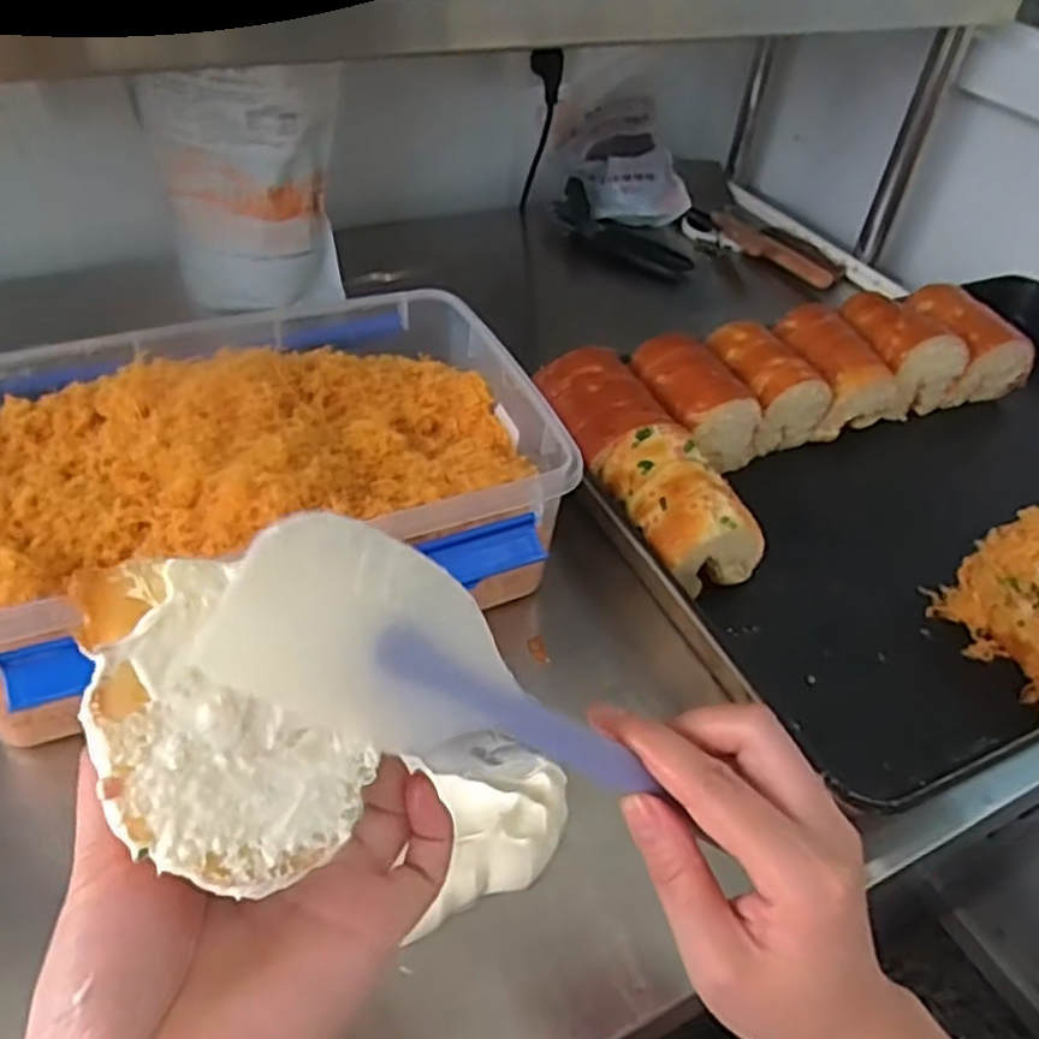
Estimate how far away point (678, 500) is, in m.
0.531
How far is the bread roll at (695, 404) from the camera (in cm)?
65.0
